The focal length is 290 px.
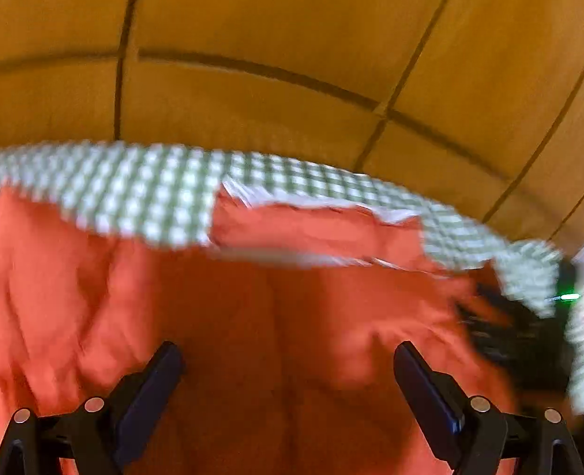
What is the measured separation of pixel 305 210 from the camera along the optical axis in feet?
0.87

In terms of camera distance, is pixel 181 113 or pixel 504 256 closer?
pixel 181 113

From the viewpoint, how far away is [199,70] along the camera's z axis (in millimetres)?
304

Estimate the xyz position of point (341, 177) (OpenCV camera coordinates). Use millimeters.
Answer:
(77, -95, 443)

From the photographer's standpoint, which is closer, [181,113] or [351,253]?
[351,253]

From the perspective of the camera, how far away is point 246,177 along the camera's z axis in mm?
364

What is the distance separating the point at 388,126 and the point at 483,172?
0.822ft

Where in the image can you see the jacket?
(270, 376)

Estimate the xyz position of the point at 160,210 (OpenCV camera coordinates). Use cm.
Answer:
(-13.5, -3.0, 27.4)

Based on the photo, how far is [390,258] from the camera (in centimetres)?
27.7

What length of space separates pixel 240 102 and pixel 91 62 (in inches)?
8.46

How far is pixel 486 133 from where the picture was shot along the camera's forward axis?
40.2cm

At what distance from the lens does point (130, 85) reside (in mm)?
294

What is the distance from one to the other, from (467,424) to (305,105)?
1.274 ft

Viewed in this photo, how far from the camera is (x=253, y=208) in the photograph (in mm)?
246

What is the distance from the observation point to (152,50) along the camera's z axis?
10.53 inches

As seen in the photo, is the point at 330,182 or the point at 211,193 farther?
the point at 330,182

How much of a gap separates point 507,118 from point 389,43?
268 mm
